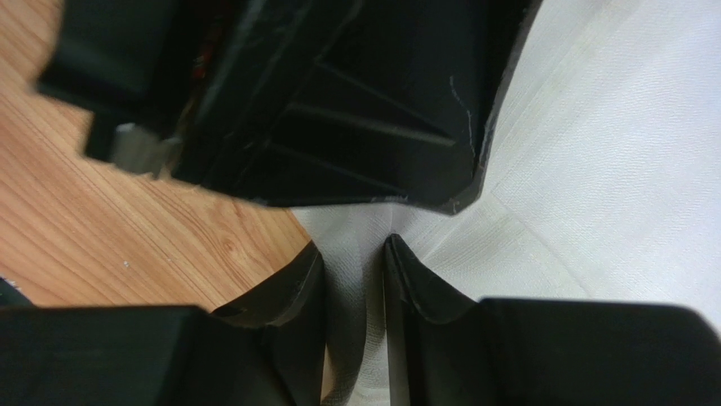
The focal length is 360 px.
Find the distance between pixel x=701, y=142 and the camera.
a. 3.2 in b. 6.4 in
b
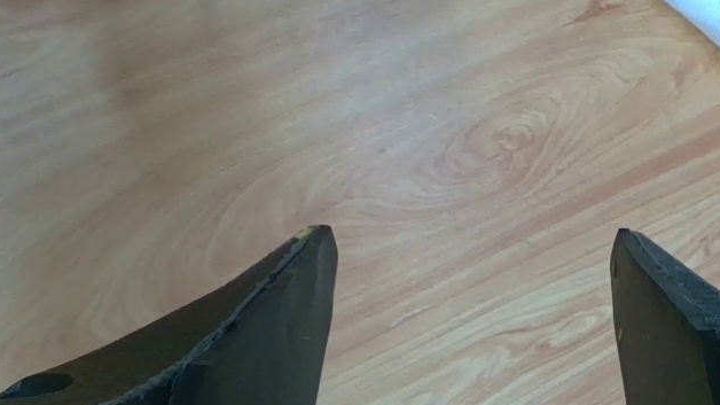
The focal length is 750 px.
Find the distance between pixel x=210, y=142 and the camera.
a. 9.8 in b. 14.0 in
a
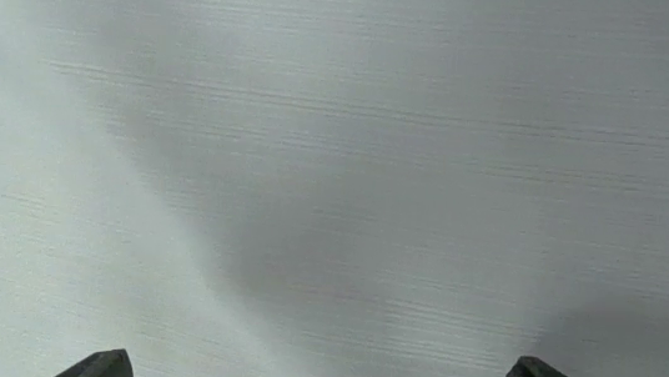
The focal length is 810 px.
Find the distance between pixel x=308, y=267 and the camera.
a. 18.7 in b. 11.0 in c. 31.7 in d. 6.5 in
d
